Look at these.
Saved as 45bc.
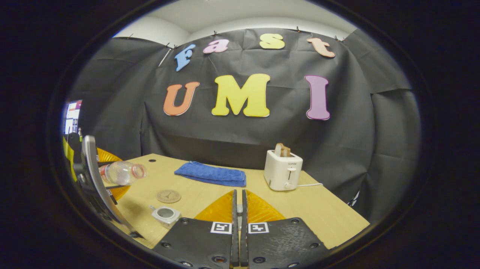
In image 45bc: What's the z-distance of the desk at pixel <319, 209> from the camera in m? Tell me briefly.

I'd estimate 0.268 meters.

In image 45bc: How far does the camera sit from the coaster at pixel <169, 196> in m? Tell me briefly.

Looks like 0.328 meters.

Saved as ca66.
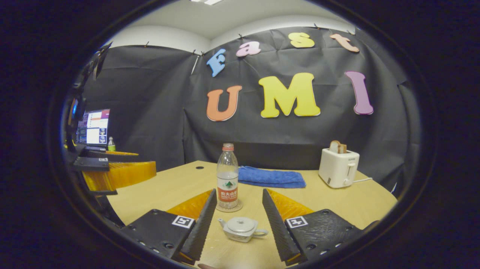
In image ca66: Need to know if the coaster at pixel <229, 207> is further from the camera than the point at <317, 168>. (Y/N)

N.

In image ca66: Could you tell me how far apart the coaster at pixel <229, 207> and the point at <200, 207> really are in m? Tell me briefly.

roughly 0.283 meters

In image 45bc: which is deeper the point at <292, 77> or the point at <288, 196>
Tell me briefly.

The point at <292, 77>, it's more distant.

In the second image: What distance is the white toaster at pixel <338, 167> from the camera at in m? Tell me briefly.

I'd estimate 0.329 meters.

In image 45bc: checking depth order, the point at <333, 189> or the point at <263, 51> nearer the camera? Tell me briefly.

Closer: the point at <333, 189>

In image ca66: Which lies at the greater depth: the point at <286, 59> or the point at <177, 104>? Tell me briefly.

The point at <177, 104> is the farther one.

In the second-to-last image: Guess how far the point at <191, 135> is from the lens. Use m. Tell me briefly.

Somewhere near 0.750 meters.

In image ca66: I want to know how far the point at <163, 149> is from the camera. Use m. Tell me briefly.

Roughly 0.894 meters from the viewpoint.

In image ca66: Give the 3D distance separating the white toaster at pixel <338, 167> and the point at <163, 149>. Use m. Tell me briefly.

About 1.195 meters apart.

